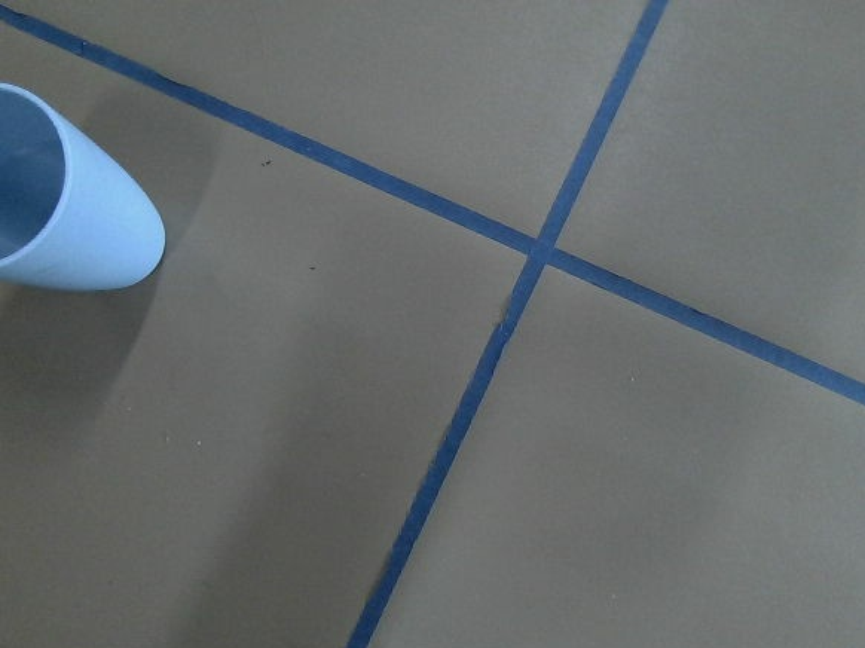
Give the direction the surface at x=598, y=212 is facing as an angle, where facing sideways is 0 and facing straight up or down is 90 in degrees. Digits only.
90
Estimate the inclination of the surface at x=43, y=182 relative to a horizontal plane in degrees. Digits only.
73
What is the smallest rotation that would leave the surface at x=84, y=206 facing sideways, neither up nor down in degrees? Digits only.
5
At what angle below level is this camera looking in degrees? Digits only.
81
